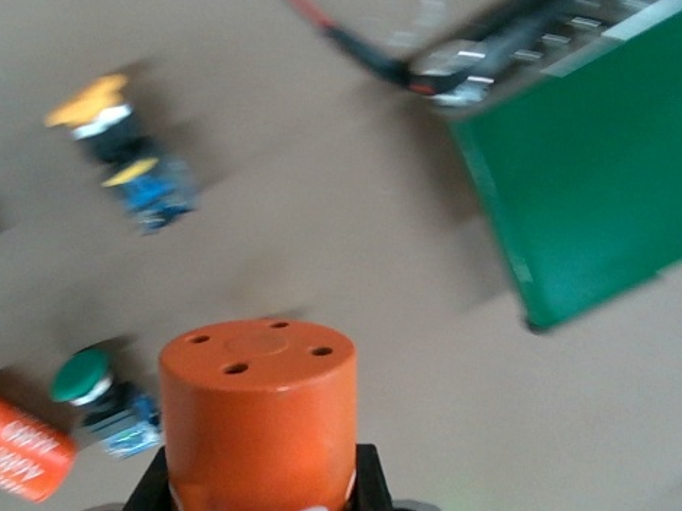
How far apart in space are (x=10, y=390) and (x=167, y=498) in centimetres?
29.9

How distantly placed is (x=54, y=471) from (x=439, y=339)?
0.286 m

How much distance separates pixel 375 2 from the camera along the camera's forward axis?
297 mm

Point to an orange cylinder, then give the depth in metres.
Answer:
(259, 442), 0.113 metres

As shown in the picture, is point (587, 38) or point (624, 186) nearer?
point (587, 38)

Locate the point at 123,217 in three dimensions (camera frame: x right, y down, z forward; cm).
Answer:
(-12.9, -2.2, 32.5)

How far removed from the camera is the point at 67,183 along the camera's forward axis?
1.011ft

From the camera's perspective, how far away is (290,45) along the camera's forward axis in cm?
29.9

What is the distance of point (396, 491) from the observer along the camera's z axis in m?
0.501

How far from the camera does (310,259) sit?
366 millimetres

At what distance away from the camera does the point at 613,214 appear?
31.1 cm

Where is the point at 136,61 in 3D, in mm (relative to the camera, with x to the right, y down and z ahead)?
(-107, -101, 286)

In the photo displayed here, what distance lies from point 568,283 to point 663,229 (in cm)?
5.8

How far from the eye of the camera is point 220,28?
287 millimetres

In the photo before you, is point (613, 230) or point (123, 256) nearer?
point (613, 230)

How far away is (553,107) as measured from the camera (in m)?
0.274

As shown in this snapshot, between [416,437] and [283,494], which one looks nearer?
[283,494]
